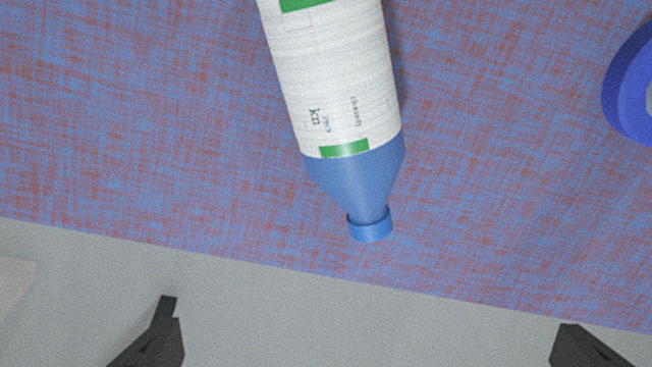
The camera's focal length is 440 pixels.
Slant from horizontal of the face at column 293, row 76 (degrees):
45°
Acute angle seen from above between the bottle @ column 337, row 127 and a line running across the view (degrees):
76°
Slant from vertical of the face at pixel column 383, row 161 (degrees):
64°
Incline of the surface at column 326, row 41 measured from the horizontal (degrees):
4°
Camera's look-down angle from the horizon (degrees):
63°
